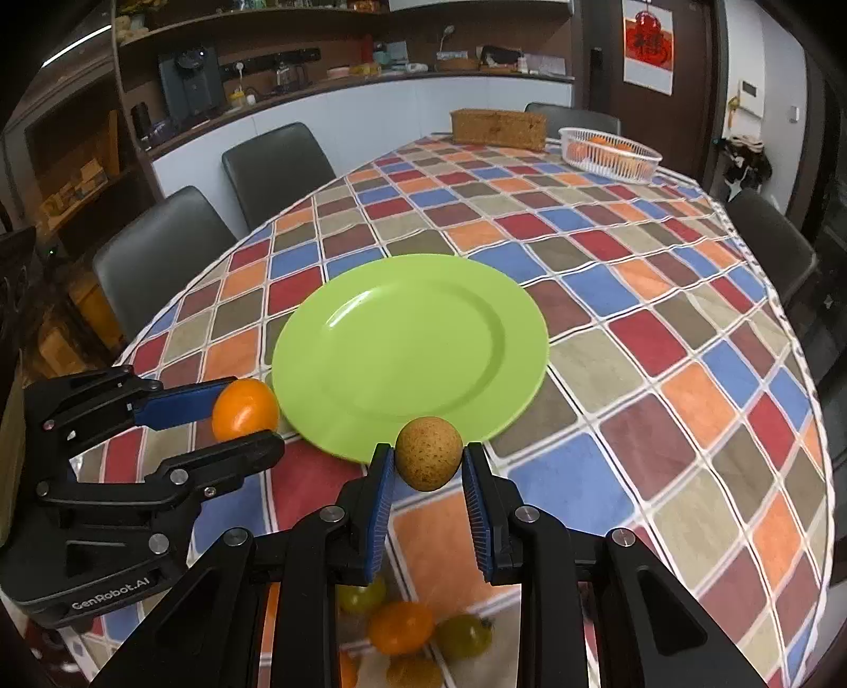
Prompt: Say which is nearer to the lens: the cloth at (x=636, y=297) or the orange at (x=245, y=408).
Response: the orange

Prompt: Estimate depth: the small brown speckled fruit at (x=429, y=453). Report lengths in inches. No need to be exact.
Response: 4 inches

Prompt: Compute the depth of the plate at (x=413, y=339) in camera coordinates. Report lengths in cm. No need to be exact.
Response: 27 centimeters

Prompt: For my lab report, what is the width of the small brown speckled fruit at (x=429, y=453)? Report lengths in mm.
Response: 26 millimeters

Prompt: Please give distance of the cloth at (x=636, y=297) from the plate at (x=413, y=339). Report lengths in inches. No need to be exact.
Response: 9 inches

